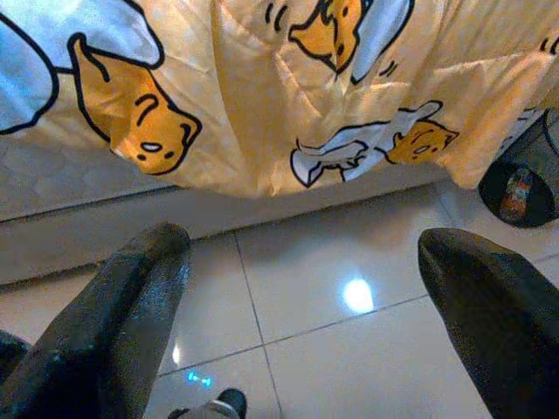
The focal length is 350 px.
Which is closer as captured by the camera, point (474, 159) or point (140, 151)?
point (140, 151)

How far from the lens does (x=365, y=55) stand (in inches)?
16.43

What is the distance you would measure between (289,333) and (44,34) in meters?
0.636

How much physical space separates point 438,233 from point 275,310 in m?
0.696

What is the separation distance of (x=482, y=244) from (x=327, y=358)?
2.342 feet

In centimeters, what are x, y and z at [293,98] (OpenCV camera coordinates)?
(1.7, -12.8, 41.2)

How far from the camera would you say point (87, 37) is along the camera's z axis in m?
0.322

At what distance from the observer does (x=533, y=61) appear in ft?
1.667

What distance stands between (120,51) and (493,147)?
23.41 inches

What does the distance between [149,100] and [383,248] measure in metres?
0.637

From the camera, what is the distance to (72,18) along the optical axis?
312 mm

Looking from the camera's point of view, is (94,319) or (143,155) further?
(143,155)

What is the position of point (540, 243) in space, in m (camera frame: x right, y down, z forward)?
(0.647, 0.087, 0.879)

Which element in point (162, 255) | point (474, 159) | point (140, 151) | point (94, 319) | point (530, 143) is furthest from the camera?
point (530, 143)

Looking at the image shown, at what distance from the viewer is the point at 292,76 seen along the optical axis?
0.389 m

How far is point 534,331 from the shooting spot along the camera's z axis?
0.201ft

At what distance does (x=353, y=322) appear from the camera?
76.2cm

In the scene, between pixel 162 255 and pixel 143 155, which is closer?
pixel 162 255

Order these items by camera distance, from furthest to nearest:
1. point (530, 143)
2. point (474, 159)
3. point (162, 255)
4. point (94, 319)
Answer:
point (530, 143) > point (474, 159) > point (162, 255) > point (94, 319)

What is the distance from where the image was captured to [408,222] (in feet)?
2.833

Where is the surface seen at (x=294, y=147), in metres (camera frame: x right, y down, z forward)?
(0.023, -0.088, 0.513)

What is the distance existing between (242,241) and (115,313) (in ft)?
2.444

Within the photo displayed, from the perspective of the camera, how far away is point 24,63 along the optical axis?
1.050 ft
